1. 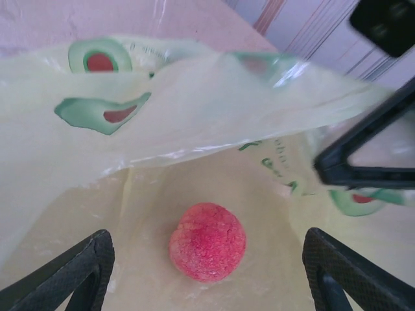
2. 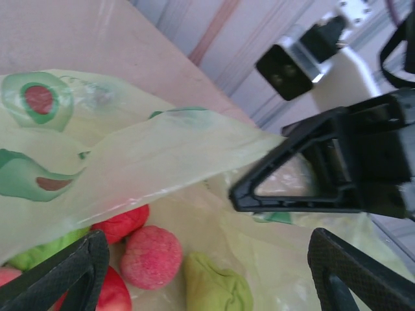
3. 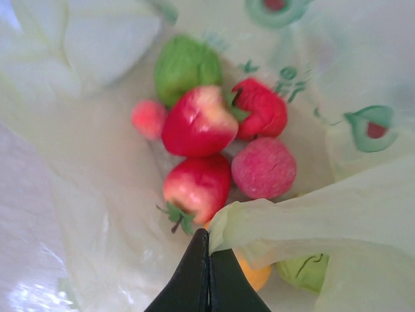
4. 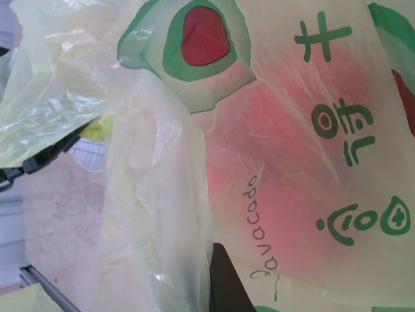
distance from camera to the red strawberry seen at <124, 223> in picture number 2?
23.7cm
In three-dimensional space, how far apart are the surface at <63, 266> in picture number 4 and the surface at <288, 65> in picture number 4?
52.4cm
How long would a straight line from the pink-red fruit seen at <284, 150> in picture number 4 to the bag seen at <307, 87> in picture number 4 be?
4.3cm
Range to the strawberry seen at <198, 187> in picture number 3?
23.1cm
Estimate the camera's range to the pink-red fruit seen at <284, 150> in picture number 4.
20.4cm
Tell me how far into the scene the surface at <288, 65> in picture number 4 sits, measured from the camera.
20.4cm
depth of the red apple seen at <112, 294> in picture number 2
20.5cm
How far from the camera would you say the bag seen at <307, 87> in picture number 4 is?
19.9cm
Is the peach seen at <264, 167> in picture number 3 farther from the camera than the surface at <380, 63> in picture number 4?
Yes
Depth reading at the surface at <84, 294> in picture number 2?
8.2cm
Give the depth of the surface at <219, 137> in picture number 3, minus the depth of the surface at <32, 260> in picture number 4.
-45.6cm
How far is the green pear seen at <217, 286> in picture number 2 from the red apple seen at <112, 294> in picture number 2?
10.4cm
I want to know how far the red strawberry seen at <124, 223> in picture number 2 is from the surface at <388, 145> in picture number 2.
21.5cm
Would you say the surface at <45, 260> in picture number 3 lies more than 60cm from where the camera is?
No
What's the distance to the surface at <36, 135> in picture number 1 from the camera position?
22.2cm
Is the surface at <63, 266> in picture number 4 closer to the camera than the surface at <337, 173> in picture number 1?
No
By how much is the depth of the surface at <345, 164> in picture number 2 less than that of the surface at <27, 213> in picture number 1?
3.8cm
